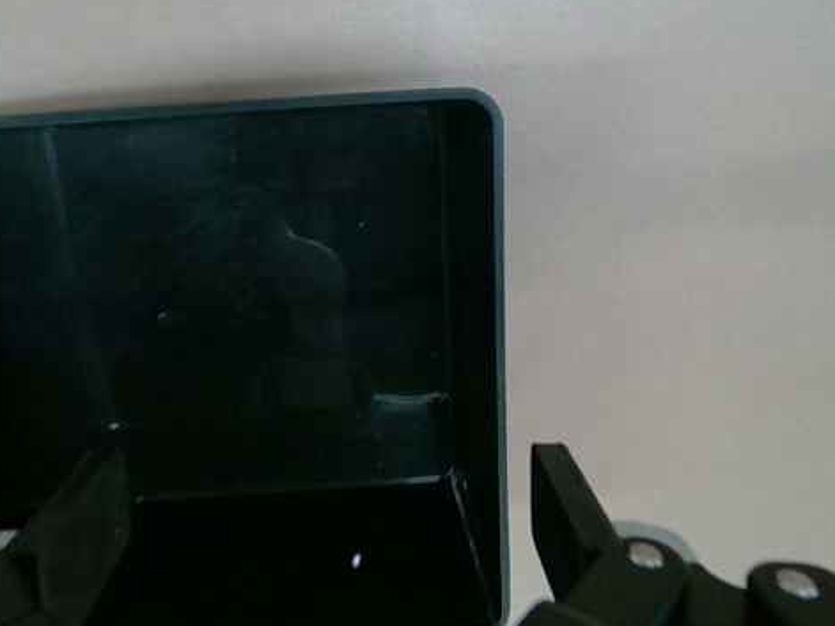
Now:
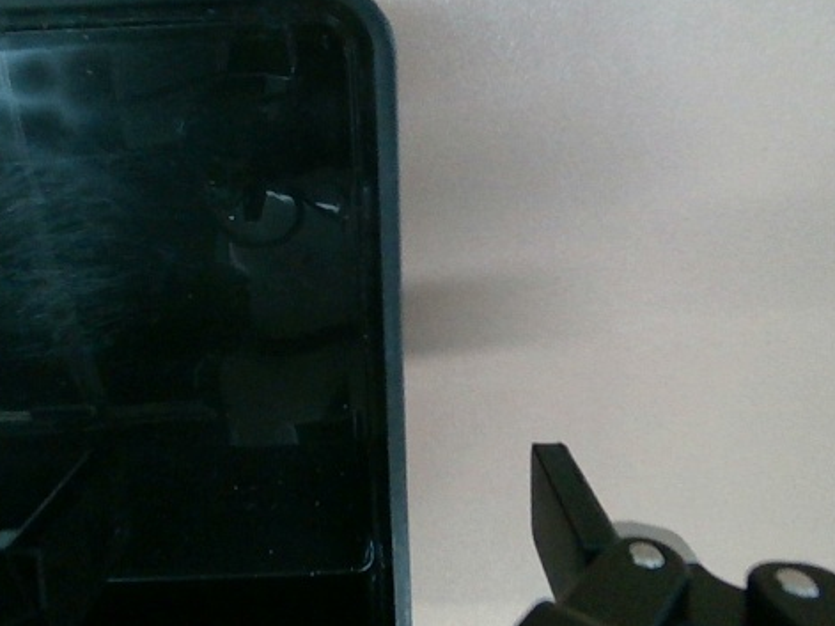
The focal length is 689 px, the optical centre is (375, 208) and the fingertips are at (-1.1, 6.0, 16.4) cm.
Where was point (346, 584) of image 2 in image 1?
[437, 490]
